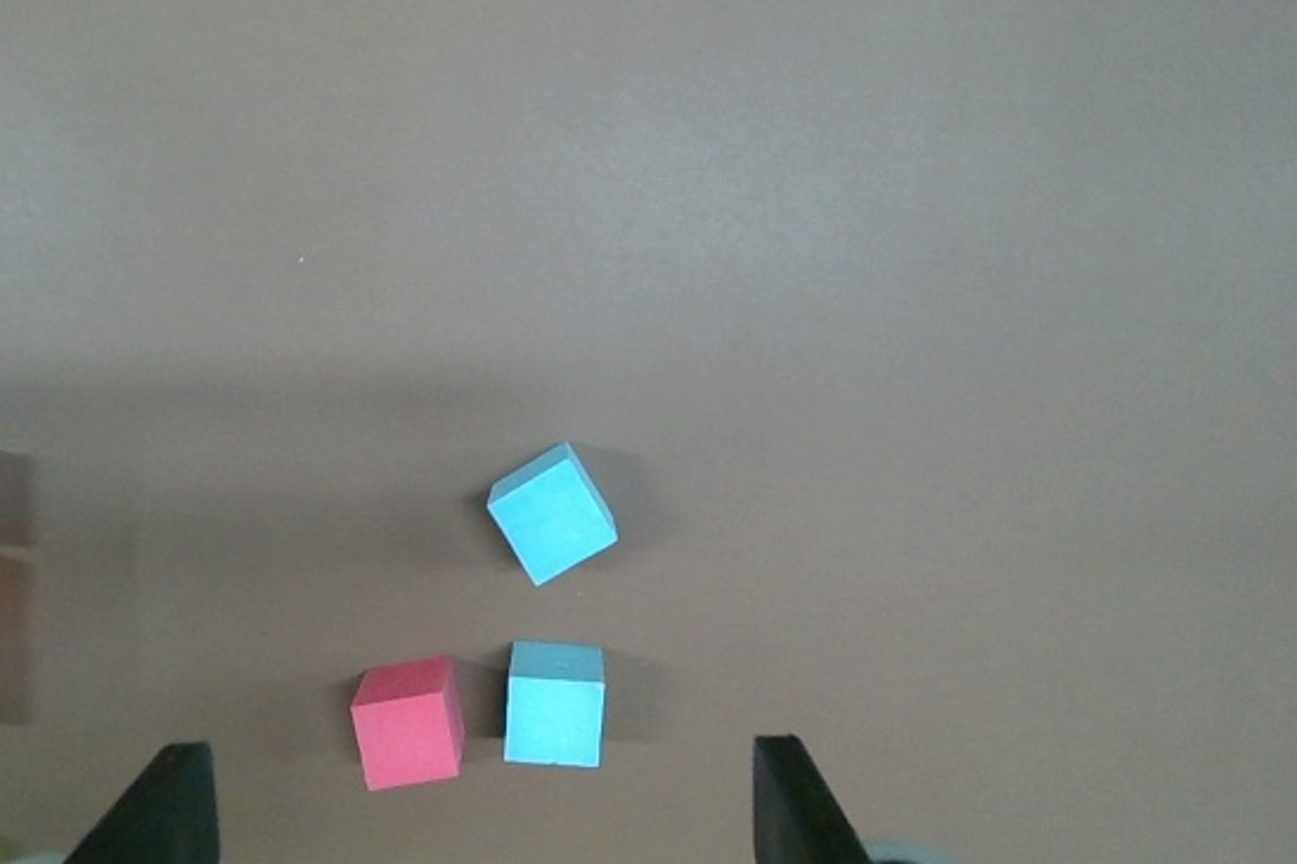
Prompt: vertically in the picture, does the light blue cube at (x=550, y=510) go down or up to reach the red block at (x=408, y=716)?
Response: down

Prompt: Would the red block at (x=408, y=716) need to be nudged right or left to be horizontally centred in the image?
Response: right

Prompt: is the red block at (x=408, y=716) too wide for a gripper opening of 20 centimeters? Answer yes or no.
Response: no

